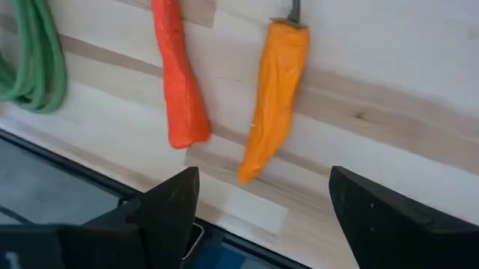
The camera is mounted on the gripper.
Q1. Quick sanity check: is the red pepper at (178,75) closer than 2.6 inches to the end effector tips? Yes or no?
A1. no

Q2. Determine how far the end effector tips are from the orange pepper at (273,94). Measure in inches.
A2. 3.2 inches

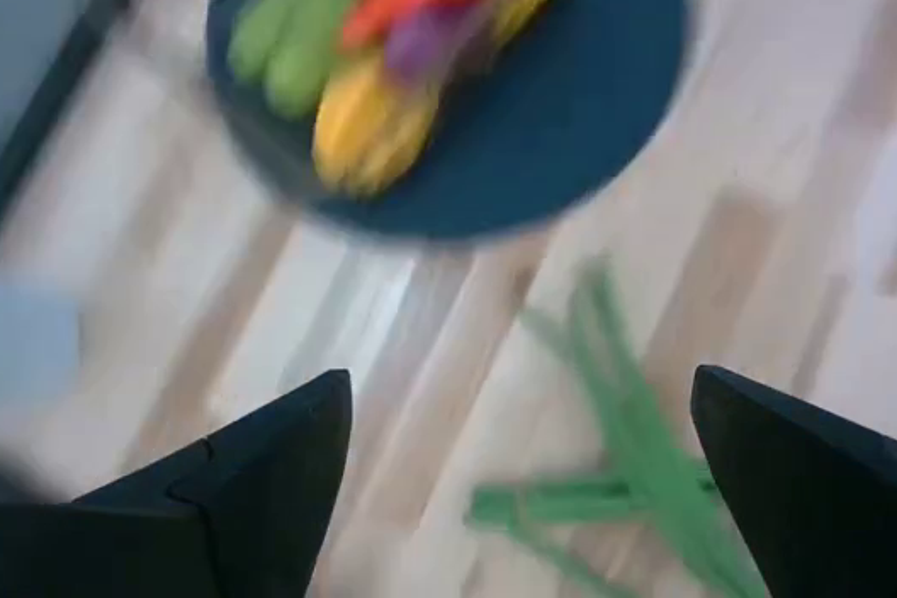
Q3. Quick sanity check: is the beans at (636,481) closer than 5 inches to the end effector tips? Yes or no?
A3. no

